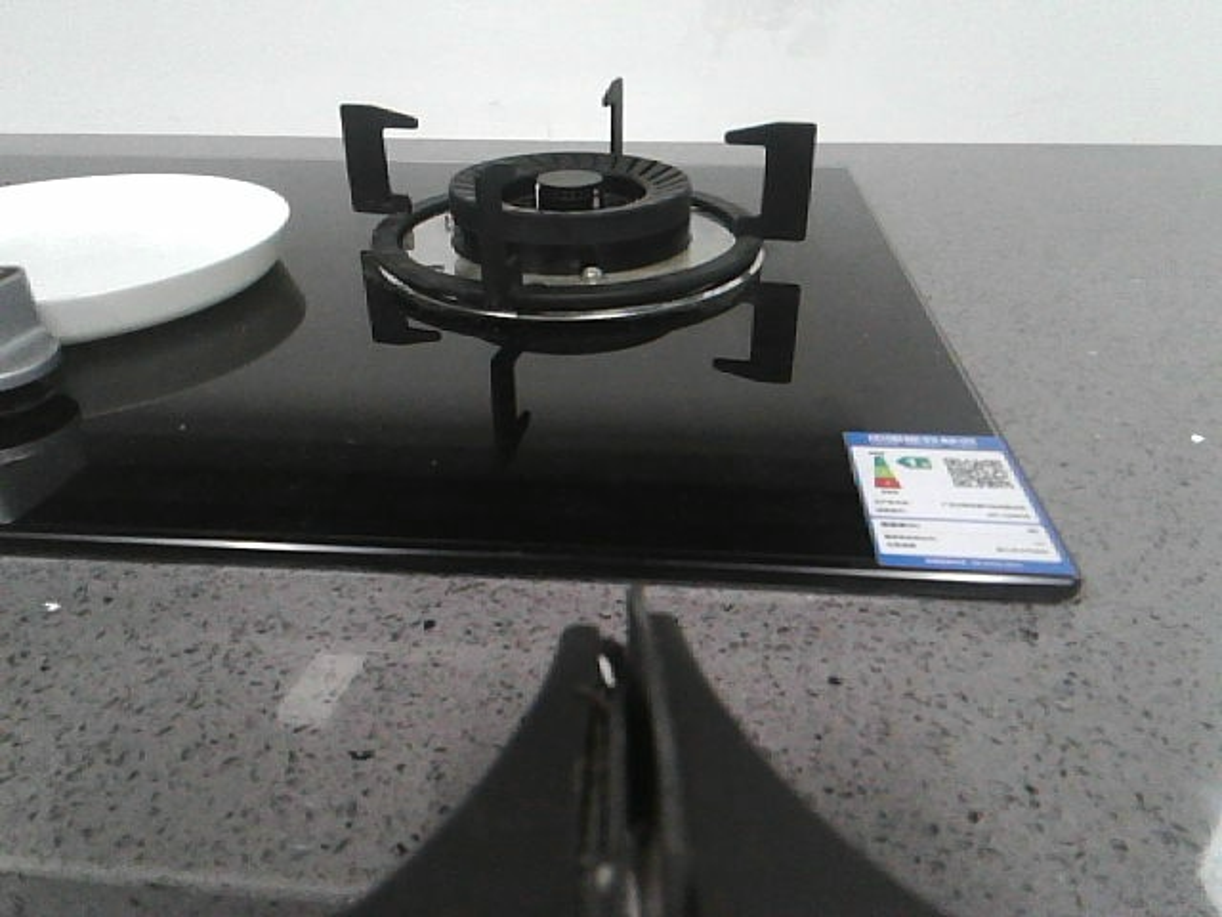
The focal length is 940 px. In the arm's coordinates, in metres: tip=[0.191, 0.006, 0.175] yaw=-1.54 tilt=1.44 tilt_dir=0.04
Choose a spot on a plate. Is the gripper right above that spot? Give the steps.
Plate: pixel (172, 224)
Spot straight below the gripper: below the picture
Gap right in the picture ≈ -0.211 m
Gap up in the picture ≈ 0.354 m
Picture right, in the arm's axes = (cos(yaw), sin(yaw)) = (cos(-1.54), sin(-1.54)) = (0.031, -1.000)
Picture up, in the arm's axes = (-sin(yaw), cos(yaw)) = (1.000, 0.031)
Move = gap right · picture right + gap up · picture up = -0.211 · (0.031, -1.000) + 0.354 · (1.000, 0.031) = (0.347, 0.222) m
Target = tip + move = (0.191, 0.006) + (0.347, 0.222) = (0.538, 0.228) m
Length of the move = √(0.347² + 0.222²) = 0.412 m
Lined up (within 0.02 m)? 0.412 ≥ 0.02, so no
